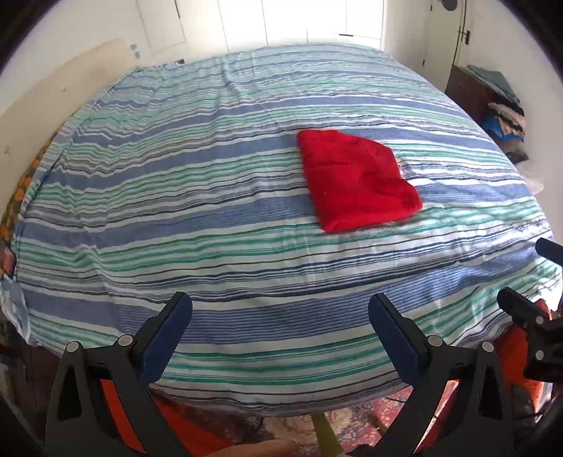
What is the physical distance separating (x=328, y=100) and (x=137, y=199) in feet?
1.974

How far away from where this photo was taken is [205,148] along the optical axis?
496 millimetres

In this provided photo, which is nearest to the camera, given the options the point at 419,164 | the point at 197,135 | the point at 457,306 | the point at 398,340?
the point at 398,340

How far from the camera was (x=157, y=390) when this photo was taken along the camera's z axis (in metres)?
0.210

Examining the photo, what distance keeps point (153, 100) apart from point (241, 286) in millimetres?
997

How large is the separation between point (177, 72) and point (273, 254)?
1379 millimetres

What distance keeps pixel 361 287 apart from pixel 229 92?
0.784 meters

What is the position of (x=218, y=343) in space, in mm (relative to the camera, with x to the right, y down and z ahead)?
(-82, 149, 258)

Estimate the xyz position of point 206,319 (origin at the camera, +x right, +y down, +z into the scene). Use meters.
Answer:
(-0.103, 0.122, 0.278)

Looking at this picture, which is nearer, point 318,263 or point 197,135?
point 318,263

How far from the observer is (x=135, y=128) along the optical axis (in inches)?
24.24

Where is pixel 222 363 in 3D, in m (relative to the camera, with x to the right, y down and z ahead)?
(-0.075, 0.172, 0.242)

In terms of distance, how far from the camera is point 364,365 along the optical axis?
21.8 cm

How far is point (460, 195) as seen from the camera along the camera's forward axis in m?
0.345

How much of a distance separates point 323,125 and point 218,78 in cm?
68.2

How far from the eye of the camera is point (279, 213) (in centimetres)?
36.3

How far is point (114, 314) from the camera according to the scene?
10.85 inches

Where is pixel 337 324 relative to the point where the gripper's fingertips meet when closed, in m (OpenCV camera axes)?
(0.074, 0.082, 0.123)

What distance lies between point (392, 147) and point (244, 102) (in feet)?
1.552

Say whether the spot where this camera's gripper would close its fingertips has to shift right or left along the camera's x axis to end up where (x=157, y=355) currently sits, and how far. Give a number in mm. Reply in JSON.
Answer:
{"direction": "left", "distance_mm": 49}

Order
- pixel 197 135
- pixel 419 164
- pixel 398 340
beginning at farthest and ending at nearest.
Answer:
pixel 197 135
pixel 419 164
pixel 398 340

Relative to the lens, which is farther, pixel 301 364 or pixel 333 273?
pixel 333 273

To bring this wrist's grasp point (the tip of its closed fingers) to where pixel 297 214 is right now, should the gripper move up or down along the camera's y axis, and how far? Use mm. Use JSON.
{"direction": "up", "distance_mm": 65}

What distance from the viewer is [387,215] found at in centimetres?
32.9

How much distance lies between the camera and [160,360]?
2.66 inches

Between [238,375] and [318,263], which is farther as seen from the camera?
[318,263]

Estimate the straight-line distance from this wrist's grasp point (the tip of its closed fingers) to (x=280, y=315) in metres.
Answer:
0.157
